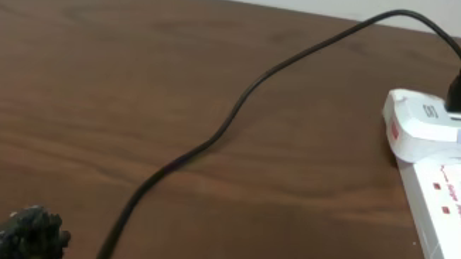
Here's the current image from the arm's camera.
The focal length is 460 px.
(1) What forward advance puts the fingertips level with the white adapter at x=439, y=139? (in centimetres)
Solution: 21.4 cm.
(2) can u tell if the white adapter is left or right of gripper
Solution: Right.
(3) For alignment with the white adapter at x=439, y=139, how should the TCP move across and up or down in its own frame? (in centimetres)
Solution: 12.0 cm right, 11.0 cm down.
